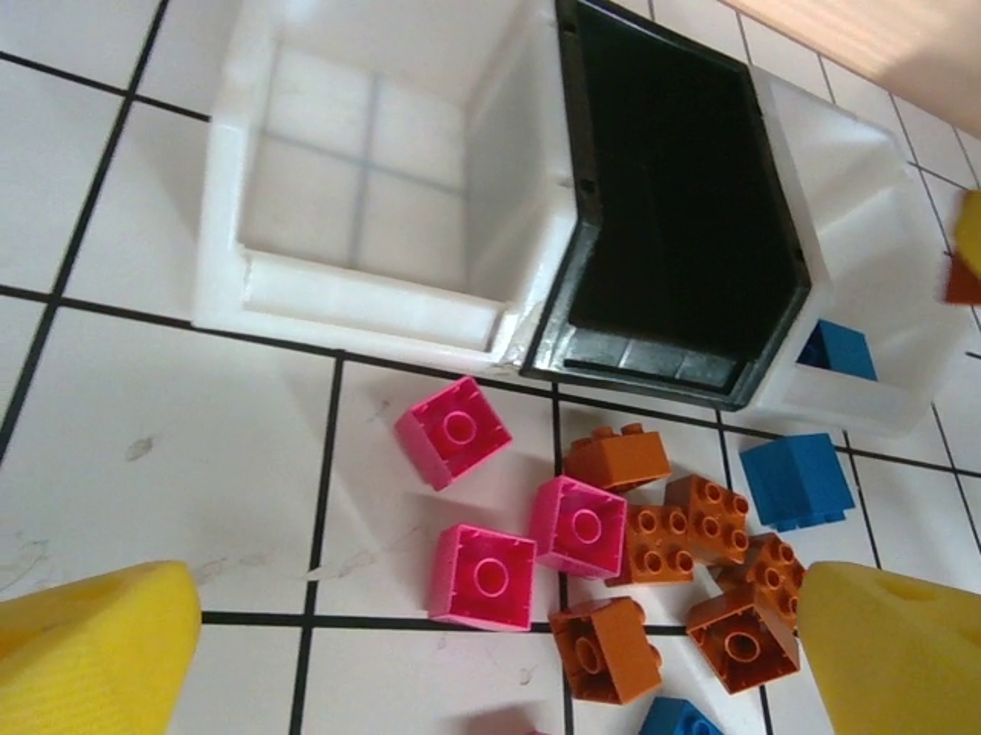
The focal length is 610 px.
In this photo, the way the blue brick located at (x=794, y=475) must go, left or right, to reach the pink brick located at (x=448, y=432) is left.
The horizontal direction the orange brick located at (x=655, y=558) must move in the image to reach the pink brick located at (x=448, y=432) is left.
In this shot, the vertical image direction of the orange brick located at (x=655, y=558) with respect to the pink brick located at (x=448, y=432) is down.
